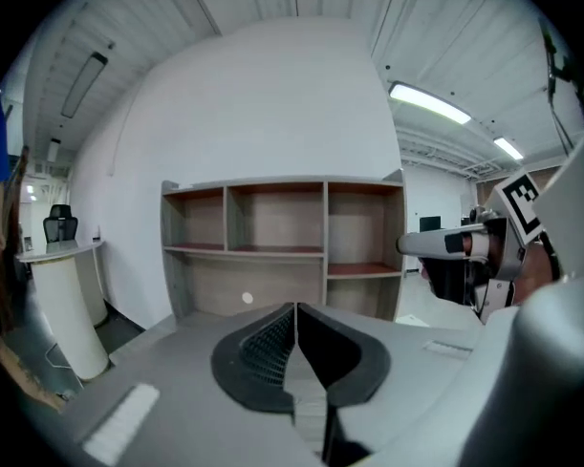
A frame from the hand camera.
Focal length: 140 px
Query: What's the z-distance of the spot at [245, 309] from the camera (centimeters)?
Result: Roughly 57.0cm.
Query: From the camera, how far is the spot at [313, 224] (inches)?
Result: Roughly 20.6in.
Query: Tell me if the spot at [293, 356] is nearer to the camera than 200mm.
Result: No.
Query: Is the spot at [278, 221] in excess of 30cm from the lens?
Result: Yes.
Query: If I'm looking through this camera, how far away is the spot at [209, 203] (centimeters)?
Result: Roughly 55.1cm.
